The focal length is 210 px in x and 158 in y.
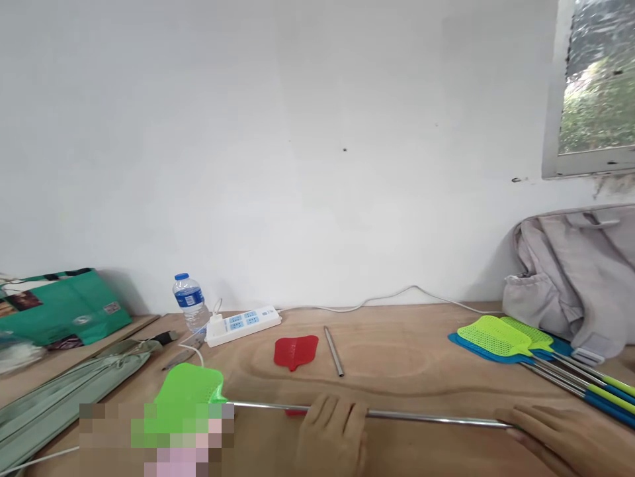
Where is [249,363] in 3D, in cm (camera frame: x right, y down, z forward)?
(-15.2, 36.7, 46.2)

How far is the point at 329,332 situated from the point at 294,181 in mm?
537

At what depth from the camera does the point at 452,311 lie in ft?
1.92

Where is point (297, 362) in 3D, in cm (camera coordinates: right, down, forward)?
(-4.4, 35.1, 44.6)

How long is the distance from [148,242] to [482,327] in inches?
39.32

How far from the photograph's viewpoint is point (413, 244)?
597mm

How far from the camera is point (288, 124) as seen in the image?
54.5 centimetres

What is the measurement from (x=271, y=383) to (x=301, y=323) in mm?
201

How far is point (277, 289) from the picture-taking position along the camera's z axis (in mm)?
668

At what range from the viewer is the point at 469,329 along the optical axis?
47.8cm

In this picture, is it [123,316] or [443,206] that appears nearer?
[443,206]

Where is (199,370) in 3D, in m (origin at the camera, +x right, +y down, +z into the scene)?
(-0.186, 0.275, 0.328)

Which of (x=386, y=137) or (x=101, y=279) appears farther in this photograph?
(x=101, y=279)

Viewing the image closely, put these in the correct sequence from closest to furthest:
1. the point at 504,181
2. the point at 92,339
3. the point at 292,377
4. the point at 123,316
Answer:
the point at 292,377 < the point at 504,181 < the point at 92,339 < the point at 123,316

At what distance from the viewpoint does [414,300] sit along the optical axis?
0.65 metres

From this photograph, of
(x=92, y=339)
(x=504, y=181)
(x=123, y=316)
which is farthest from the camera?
(x=123, y=316)

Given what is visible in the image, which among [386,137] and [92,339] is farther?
[92,339]

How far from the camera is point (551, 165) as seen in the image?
551 mm

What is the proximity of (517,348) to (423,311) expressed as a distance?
211 millimetres

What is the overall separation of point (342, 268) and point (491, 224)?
432 millimetres

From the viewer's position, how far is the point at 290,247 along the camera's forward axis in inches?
24.81

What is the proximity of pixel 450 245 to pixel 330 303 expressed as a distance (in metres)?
0.42

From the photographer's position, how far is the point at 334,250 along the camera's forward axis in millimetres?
621
